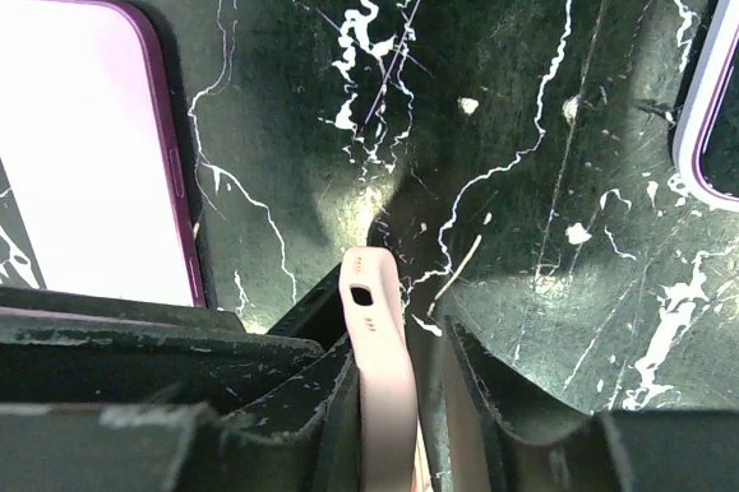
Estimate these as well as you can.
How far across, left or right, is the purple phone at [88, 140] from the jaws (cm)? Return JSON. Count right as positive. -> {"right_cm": -10.6}
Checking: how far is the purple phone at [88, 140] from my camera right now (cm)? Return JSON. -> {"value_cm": 16.5}
